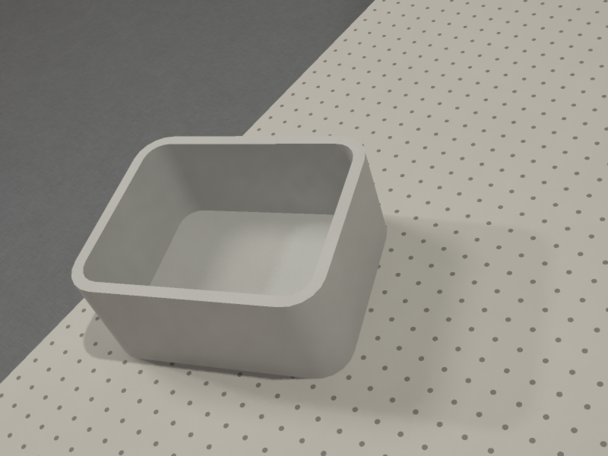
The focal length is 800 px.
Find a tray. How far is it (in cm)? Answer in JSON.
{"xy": [239, 245], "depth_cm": 33.4}
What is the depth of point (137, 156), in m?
0.326
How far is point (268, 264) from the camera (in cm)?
32.2
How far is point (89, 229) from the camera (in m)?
1.512
